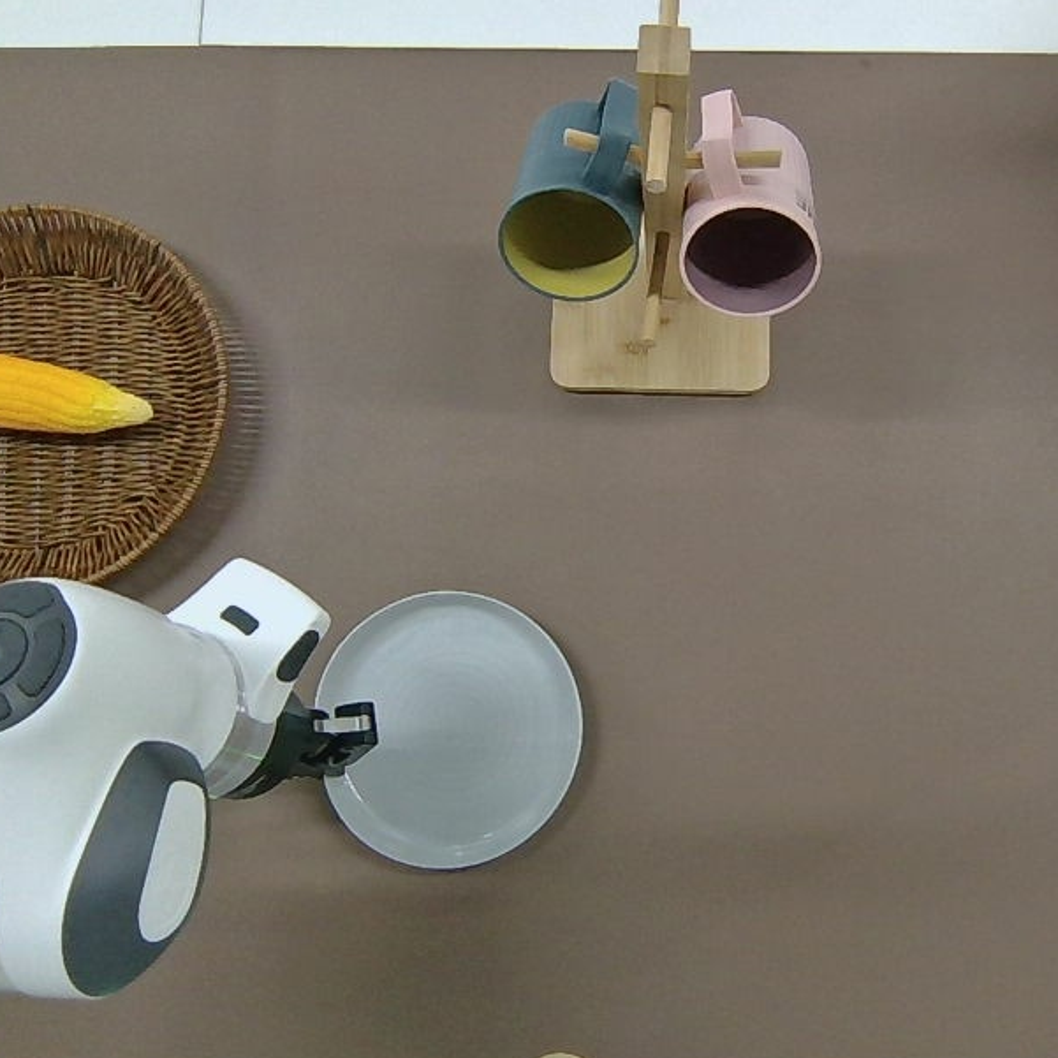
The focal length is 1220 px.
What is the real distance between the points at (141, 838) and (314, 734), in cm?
20.3
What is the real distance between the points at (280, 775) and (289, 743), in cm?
2.0
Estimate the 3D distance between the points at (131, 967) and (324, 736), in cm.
21.5
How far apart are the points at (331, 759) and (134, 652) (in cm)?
28.1
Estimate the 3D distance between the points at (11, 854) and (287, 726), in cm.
19.8
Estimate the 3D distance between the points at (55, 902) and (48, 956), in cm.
2.3
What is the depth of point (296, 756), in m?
0.704
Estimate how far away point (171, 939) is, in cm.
54.6
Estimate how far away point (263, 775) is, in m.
0.681
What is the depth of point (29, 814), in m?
0.498
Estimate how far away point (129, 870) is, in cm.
51.3
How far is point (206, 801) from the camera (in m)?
0.568
